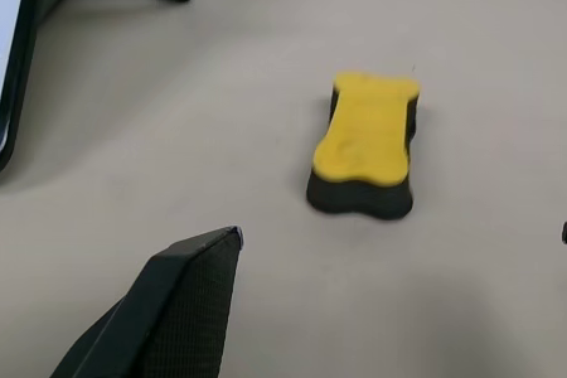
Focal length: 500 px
- What is the depth value of the eraser in inches? Answer in JSON.
- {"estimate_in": 6.8}
- The eraser: how wide in inches? Answer in JSON.
- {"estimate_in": 1.2}
